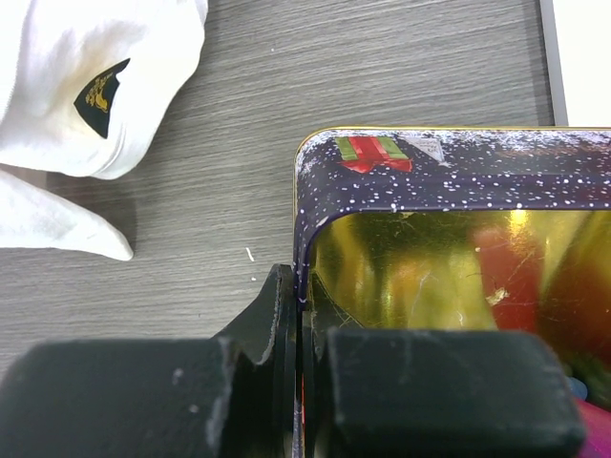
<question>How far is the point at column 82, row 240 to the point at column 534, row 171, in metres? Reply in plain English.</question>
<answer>Straight-line distance, the point at column 82, row 240 to the point at column 534, row 171: 0.270 metres.</answer>
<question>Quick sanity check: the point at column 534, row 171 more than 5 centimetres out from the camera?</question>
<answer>Yes.</answer>
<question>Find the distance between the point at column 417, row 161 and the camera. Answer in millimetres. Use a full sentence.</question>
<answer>The distance between the lens and the point at column 417, row 161 is 106 millimetres.</answer>
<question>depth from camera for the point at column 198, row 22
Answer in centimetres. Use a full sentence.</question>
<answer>From the viewpoint of this photo, the point at column 198, row 22 is 22.4 centimetres away.</answer>
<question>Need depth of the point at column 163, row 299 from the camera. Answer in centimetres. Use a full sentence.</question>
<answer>The camera sees the point at column 163, row 299 at a depth of 28.1 centimetres.</answer>
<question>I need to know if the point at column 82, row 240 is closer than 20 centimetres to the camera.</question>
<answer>No.</answer>
